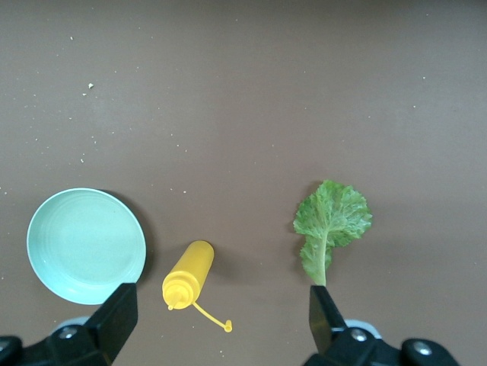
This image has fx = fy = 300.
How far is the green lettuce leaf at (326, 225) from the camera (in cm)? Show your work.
Actual span ≈ 14.1 cm
Edges: (301, 258), (354, 190)
Apparent span = √((354 - 301)² + (258 - 190)²) = 86 px
Distance = focal length · actual span / apparent span = 300 · 14.1 / 86 = 49.2 cm
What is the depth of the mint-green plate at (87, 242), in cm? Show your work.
Actual span ≈ 19.3 cm
Edges: (36, 274), (132, 214)
Apparent span = √((132 - 36)² + (274 - 214)²) = 113 px
Distance = focal length · actual span / apparent span = 300 · 19.3 / 113 = 51.2 cm
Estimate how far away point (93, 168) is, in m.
0.49
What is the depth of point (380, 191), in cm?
48.5
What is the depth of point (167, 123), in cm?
47.7
